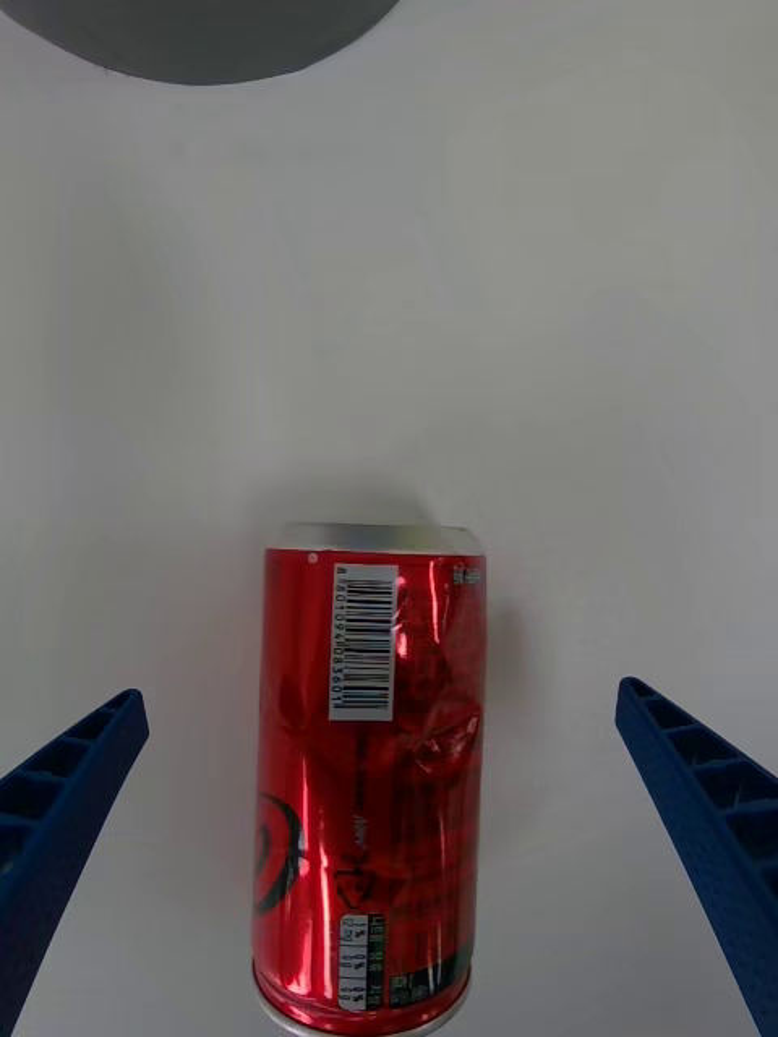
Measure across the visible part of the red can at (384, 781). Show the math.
True size ≈ 4.8 cm
Edges: (260, 776), (479, 785)
Size in the image = √((479 - 260)² + (785 - 776)²) = 219 px
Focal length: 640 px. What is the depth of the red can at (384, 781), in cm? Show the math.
Depth = focal length × true size / size in the image = 640 × 4.8 / 219 = 14.0 cm
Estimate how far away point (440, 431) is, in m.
0.184
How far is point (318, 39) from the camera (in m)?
0.180
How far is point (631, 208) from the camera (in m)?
0.195
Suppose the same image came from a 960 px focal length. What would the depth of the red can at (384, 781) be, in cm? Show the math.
Depth = focal length × true size / size in the image = 960 × 4.8 / 219 = 21.0 cm
